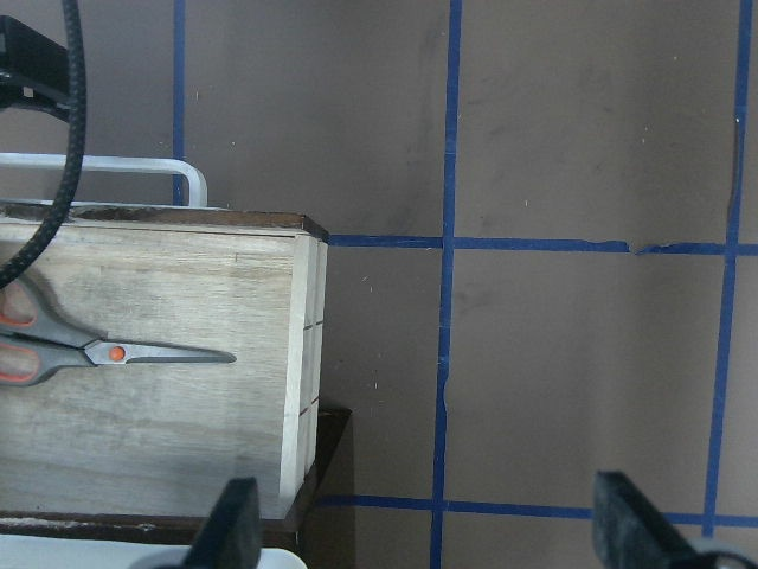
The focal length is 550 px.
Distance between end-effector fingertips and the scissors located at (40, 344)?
333 millimetres
